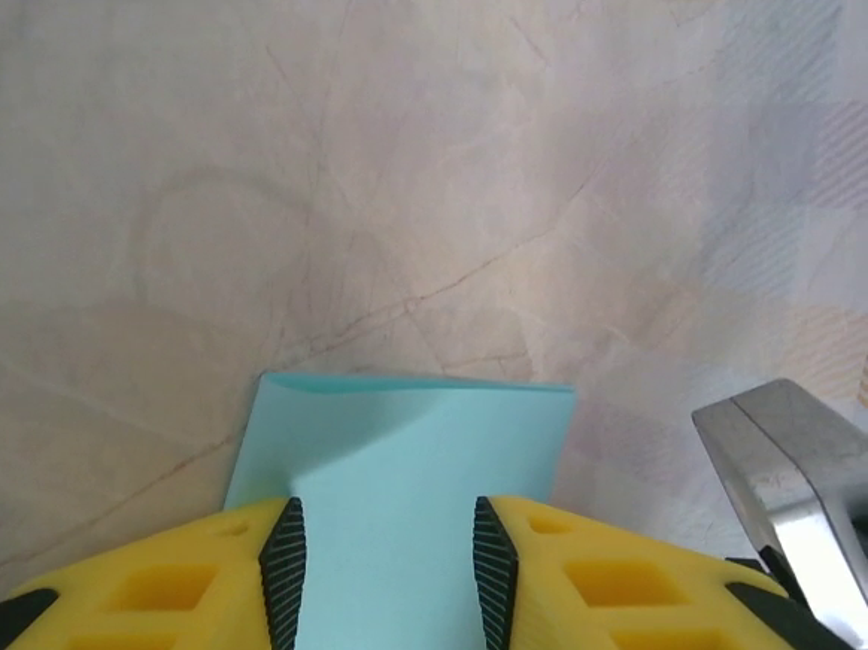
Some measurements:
Depth estimate for the paper at <388, 458>, please. Use a full sentence.
Measured from the camera, the paper at <388, 458> is 0.107 metres away.
